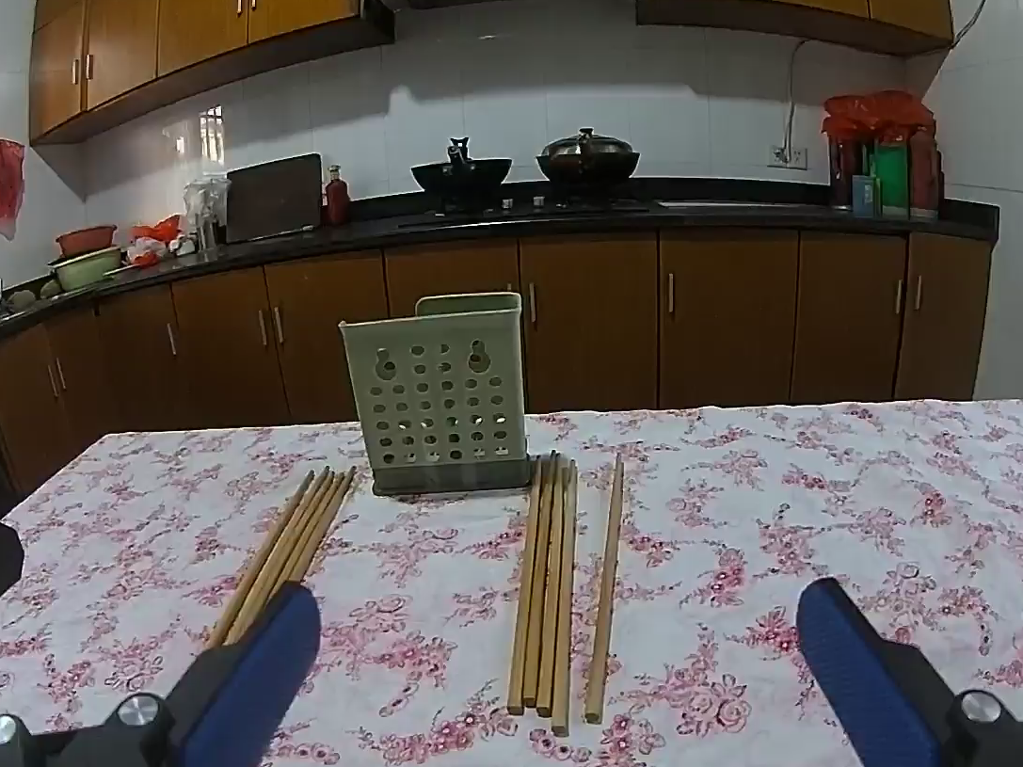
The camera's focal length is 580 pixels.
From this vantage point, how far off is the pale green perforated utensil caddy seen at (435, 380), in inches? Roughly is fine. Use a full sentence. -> Measured from the camera, the pale green perforated utensil caddy seen at (435, 380) is 16 inches away.
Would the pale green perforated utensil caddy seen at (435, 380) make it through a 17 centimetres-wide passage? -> Yep.
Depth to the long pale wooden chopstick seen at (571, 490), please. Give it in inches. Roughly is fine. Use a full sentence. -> The long pale wooden chopstick seen at (571, 490) appears at a camera distance of 18 inches.
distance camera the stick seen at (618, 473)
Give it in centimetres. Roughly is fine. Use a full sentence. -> The range from the camera to the stick seen at (618, 473) is 47 centimetres.
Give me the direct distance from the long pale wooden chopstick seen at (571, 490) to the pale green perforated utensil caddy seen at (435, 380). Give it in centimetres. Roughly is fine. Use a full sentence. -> In the real scene, the long pale wooden chopstick seen at (571, 490) and the pale green perforated utensil caddy seen at (435, 380) are separated by 13 centimetres, point to point.
